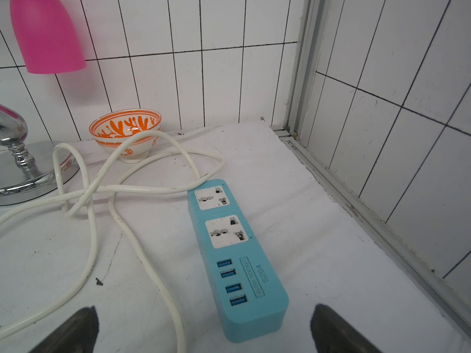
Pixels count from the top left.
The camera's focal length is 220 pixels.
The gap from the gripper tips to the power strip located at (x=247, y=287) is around 81 mm.
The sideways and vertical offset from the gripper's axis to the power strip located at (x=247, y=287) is 33 mm to the right and 46 mm down.
